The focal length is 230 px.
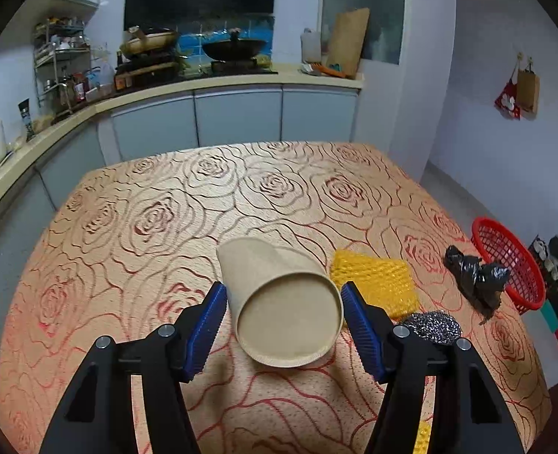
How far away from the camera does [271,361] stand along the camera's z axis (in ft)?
0.305

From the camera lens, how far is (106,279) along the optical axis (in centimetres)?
18.2

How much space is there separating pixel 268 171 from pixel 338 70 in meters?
0.935

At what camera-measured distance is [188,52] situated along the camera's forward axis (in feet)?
3.203

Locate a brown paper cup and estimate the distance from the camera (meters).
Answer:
(282, 317), 0.099 meters

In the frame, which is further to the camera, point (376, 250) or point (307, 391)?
point (376, 250)

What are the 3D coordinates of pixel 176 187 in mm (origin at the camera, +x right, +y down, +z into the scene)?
(-149, -57, 306)

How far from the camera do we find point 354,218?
26.8 cm

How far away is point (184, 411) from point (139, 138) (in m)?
1.002

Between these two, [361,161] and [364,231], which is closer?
[364,231]

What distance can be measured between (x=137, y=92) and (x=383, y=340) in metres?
0.997

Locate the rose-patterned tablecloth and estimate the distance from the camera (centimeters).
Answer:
(208, 206), 27.5 centimeters

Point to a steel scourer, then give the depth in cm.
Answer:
[430,325], 12.4 cm

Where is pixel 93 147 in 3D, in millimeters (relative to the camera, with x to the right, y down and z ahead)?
(-736, -318, 640)

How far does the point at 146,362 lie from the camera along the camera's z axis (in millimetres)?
54

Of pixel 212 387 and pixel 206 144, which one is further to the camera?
pixel 206 144

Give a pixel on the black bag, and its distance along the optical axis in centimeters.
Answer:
(475, 276), 16.9 centimeters

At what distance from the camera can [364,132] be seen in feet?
3.172

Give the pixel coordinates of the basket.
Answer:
(505,258)

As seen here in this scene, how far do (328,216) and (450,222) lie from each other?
0.197 m

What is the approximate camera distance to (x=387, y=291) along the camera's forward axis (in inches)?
6.59

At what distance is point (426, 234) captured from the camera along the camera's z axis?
25.1cm
